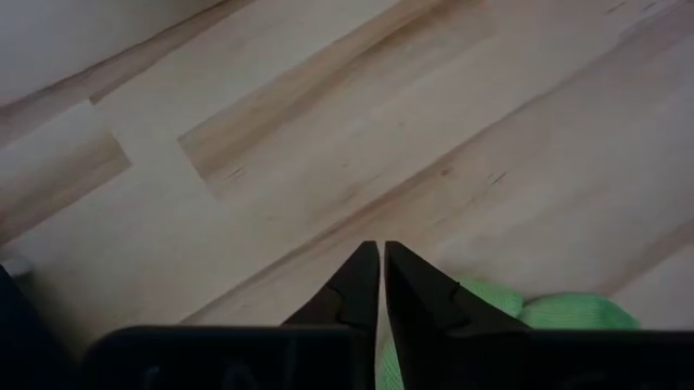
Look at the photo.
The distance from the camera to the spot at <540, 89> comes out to 22.2 centimeters.
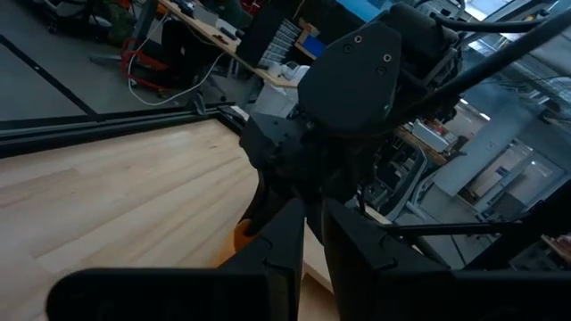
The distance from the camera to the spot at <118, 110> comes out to 204.6 centimeters.
